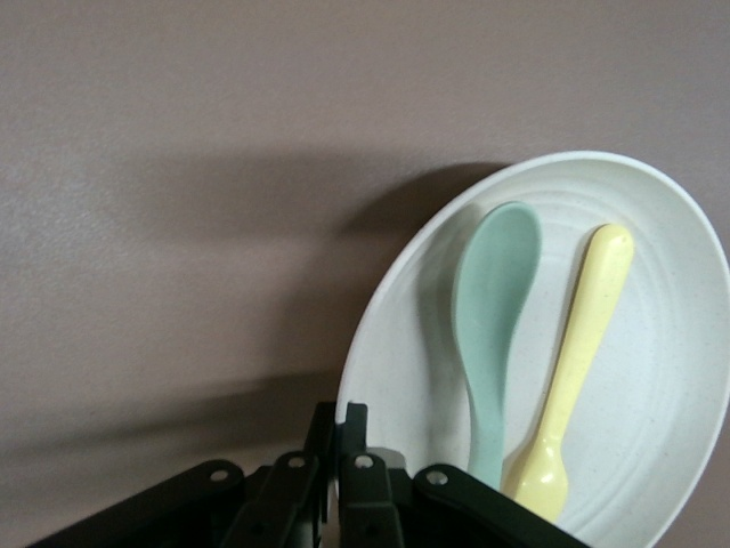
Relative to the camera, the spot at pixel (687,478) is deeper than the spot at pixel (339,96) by 5.8 centimeters.
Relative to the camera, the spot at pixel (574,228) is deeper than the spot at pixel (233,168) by 3.8 centimeters.
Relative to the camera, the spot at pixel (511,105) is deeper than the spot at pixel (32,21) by 5.1 centimeters.
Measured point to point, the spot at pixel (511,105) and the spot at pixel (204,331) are 14.8 centimeters apart.
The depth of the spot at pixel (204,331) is 15.6 centimeters.
